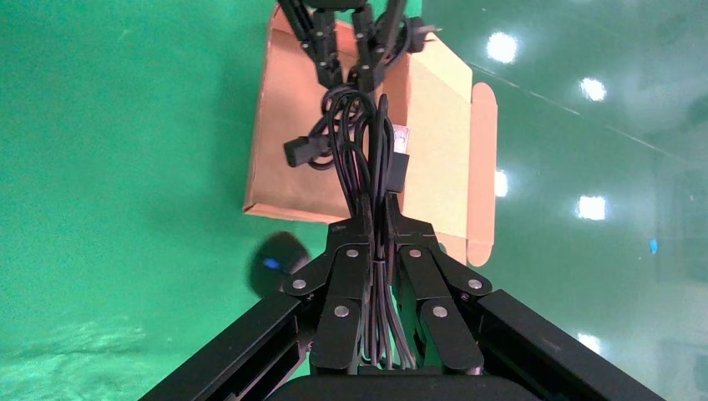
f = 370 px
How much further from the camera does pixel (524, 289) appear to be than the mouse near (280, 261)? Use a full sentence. The difference in camera distance, pixel (524, 289) minus the mouse near (280, 261), is 7.0 inches.
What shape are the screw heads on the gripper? Round
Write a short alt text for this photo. A black gripper holds a bundle of dark cables above an open cardboard box on a green surface.
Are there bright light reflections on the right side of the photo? Yes, several bright white reflections show on the shiny green surface there.
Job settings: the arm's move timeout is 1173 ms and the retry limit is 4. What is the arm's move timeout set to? 1173 ms
